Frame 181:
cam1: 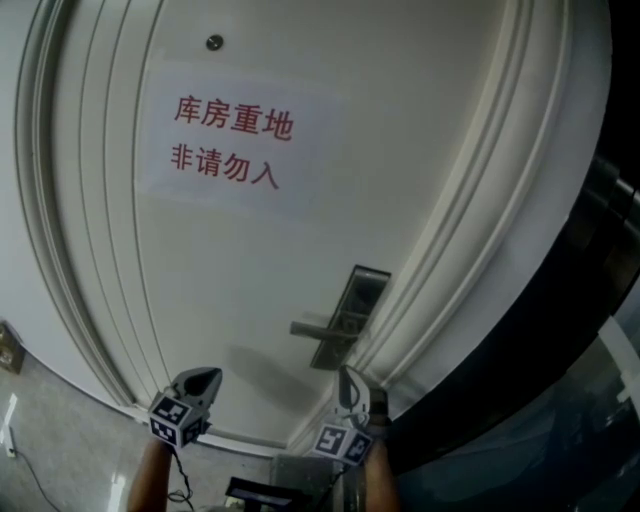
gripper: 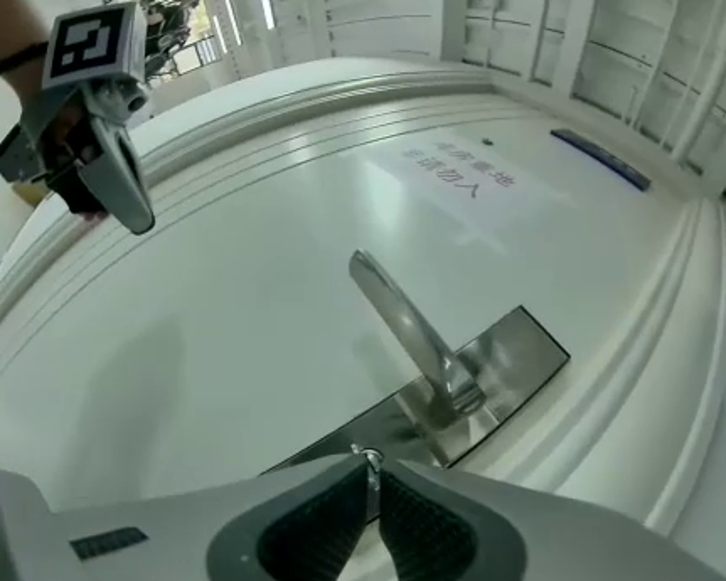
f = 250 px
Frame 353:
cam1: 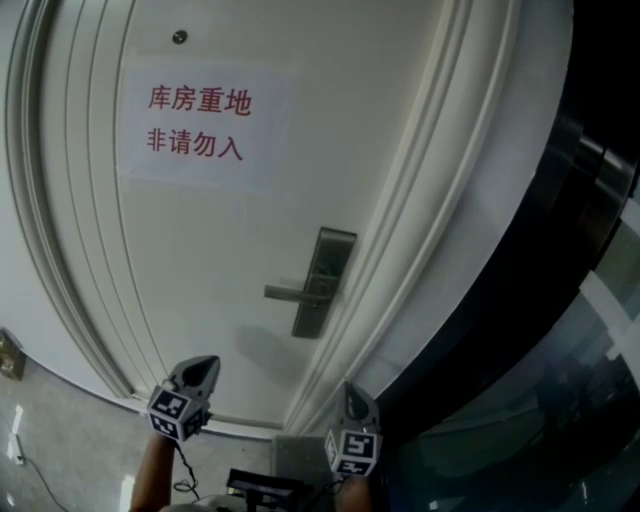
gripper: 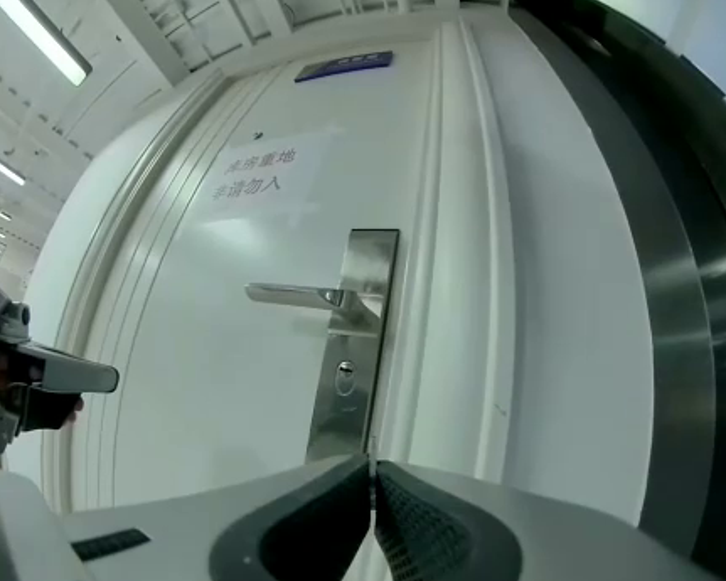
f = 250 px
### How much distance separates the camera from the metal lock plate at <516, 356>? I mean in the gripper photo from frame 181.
193 mm

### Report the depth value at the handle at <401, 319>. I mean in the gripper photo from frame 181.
161 mm

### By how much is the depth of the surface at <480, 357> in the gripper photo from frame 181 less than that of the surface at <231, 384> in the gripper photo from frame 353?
127 mm

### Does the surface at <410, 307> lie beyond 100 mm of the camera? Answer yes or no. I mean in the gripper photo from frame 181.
yes

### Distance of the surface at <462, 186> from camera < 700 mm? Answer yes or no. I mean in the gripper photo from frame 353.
yes

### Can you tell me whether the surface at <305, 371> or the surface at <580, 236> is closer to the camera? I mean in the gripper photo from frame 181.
the surface at <305, 371>

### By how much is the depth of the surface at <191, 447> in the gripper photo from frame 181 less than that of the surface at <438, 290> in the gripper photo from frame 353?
92 mm

